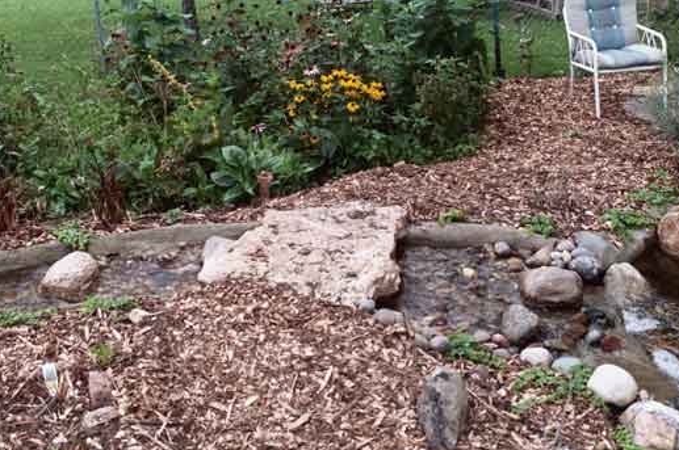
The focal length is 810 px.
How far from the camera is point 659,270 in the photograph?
4.19 metres

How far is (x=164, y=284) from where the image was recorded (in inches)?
153

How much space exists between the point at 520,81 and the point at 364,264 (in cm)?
438

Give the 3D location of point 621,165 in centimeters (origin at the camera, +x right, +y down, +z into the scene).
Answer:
(179, -37, 519)

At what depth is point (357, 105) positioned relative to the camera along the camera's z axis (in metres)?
5.14

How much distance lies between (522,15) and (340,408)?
9.96 metres

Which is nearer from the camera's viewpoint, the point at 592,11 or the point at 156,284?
the point at 156,284

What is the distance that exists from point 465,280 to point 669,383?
1.10 metres

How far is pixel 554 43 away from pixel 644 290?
6.24 m

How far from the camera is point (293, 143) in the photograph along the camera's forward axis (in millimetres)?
5270

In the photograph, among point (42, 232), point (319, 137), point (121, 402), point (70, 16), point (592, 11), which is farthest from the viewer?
point (70, 16)

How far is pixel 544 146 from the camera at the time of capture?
567 centimetres

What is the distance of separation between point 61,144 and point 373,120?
79.2 inches

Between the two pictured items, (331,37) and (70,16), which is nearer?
(331,37)

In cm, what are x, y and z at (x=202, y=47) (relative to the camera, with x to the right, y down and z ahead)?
(-95, -124, 568)

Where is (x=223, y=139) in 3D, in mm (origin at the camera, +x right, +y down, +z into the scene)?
(-711, -525, 5011)

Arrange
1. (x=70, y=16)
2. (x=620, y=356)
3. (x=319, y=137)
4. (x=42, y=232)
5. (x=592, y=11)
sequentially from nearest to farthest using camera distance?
(x=620, y=356), (x=42, y=232), (x=319, y=137), (x=592, y=11), (x=70, y=16)

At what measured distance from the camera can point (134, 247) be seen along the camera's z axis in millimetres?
4242

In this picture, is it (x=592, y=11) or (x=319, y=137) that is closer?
(x=319, y=137)

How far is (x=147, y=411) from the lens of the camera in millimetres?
2746

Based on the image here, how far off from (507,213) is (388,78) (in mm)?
1605

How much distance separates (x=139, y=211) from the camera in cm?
468

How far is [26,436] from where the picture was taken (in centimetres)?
265
